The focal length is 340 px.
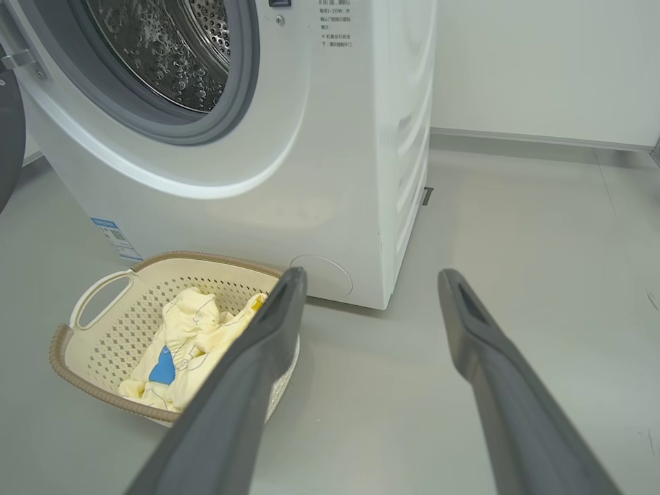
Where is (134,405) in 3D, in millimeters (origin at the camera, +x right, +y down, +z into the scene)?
(-221, 179, 385)

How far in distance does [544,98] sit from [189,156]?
849 mm

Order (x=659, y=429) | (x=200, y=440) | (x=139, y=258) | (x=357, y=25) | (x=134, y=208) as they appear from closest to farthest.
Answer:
1. (x=200, y=440)
2. (x=357, y=25)
3. (x=659, y=429)
4. (x=134, y=208)
5. (x=139, y=258)

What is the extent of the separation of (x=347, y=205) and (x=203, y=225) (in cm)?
26.1

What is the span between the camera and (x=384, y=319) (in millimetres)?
604

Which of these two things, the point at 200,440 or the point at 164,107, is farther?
the point at 164,107

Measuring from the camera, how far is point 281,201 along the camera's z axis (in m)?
0.487

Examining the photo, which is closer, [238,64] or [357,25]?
[357,25]

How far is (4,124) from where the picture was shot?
0.485 meters

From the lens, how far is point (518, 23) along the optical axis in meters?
0.765

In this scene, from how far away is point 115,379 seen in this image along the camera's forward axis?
51.0 centimetres

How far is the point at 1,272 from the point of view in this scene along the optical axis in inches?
33.04

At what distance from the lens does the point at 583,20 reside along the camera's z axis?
714mm

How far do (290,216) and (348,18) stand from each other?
0.836 feet

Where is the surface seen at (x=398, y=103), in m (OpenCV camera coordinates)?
(0.088, -0.185, 0.442)

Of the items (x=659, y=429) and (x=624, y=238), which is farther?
(x=624, y=238)

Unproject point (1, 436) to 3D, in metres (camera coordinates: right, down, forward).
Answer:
(-0.512, 0.293, 0.519)

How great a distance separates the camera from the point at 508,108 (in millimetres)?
880

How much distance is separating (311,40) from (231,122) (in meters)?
0.163

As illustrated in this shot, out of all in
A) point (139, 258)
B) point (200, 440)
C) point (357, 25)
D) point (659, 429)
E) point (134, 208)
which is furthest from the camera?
point (139, 258)

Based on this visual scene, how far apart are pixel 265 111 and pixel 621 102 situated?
0.882 m

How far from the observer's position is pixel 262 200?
19.60 inches

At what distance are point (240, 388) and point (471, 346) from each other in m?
0.056
